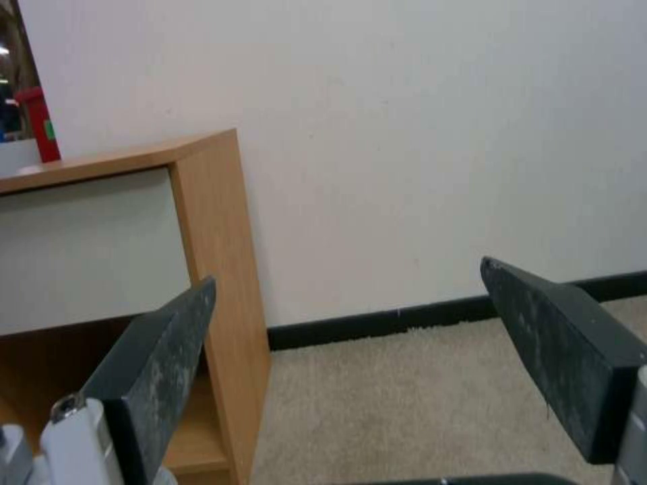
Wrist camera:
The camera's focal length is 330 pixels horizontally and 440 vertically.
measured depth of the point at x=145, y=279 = 45.9cm
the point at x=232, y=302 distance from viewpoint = 58.8cm
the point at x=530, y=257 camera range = 83.4cm
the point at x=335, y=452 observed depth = 61.8cm
